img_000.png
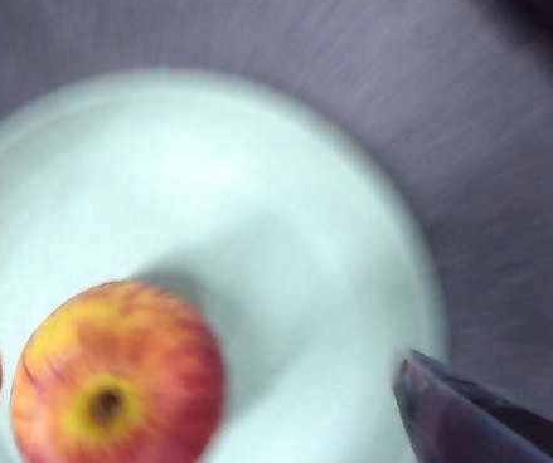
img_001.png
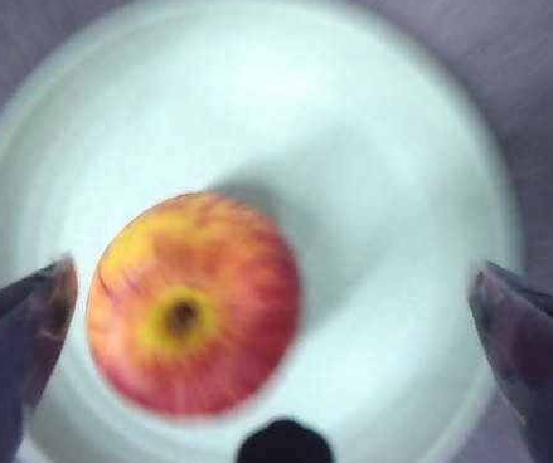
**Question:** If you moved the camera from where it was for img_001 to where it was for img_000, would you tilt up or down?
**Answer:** up

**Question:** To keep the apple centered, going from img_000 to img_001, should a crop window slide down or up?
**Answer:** up

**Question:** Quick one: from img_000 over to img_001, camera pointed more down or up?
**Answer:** down

